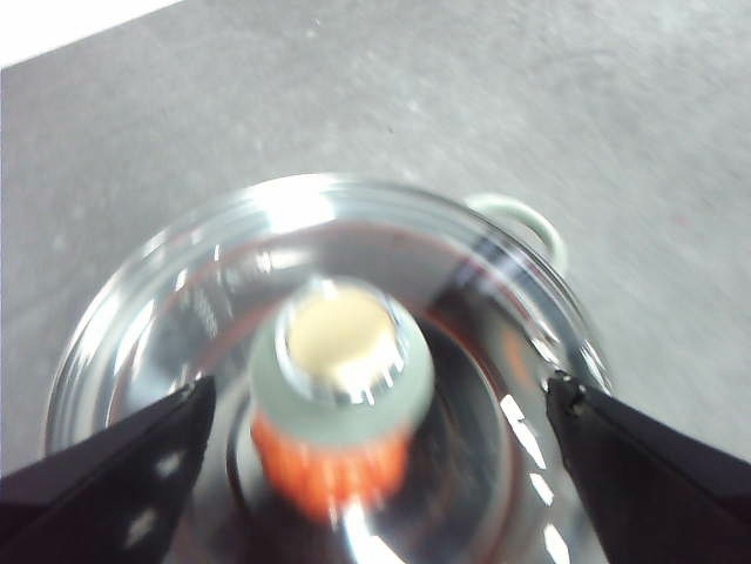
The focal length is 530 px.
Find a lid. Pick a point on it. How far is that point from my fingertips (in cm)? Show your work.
Where the fingertips would meet: pixel (383, 390), depth: about 13.3 cm
Lid: pixel (486, 494), depth: about 8.4 cm
Forward = object depth - fingertip depth = 8.4 - 13.3 = -4.9 cm
Right of the fingertips: about 1.6 cm
Down from the fingertips: about 0.6 cm
Straight-line distance = sqrt(forward^2 + right^2 + down^2) = sqrt((-4.9)^2 + 1.6^2 + 0.6^2) = 5.2 cm
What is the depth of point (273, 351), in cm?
20.6
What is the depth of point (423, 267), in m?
0.30
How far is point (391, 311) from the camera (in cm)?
19.9
